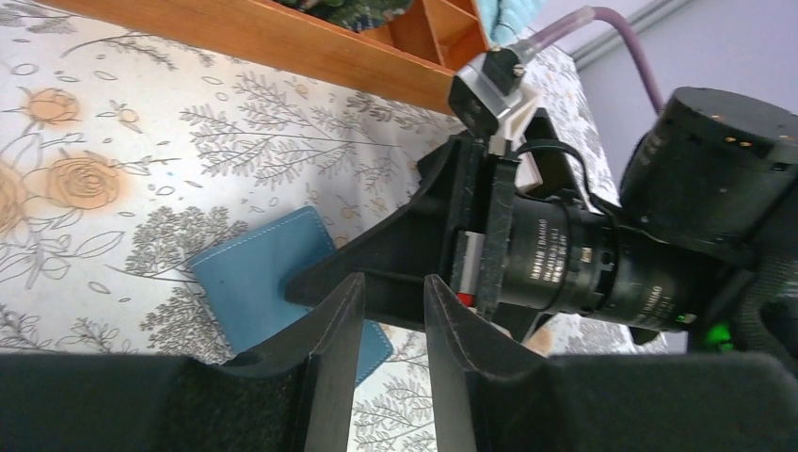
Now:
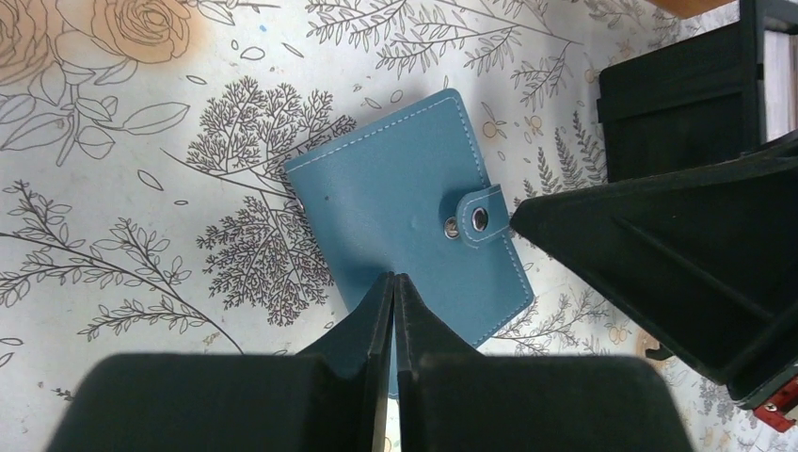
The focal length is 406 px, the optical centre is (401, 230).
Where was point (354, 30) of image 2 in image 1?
[235, 164]
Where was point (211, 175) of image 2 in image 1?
[145, 277]
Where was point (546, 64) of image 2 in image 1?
[377, 163]
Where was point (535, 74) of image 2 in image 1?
[371, 171]
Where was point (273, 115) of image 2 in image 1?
[186, 228]
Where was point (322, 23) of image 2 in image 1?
[211, 163]
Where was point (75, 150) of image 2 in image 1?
[40, 275]
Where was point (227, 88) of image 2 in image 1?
[149, 216]
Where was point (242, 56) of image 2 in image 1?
[157, 194]
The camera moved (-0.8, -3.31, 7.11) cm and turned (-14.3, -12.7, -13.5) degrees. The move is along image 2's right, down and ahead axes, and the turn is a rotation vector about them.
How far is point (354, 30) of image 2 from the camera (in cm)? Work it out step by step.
Same point in image 1: (235, 164)
Lens distortion: small
Without the rotation = (235, 164) rotated by (14.3, 12.7, 13.5) degrees = (355, 33)
Disparity in y = 33 - 30 = 3 px, too small to triangulate
Estimated depth ≈ 16.4 cm
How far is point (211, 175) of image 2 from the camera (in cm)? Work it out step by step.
Same point in image 1: (145, 277)
Lens distortion: small
Without the rotation = (145, 277) rotated by (14.3, 12.7, 13.5) degrees = (261, 130)
Disparity in x = 261 - 211 = 50 px
Pixels from centre = 261 - 401 = -140 px
Depth = (focal length * move right - pixels from centre * move ahead) / disparity = (406 * (-0.8) - (-140) * 7.11) / 50 = (-324.8 - (-995.4)) / 50 = 670.6 / 50 = 13.4 cm
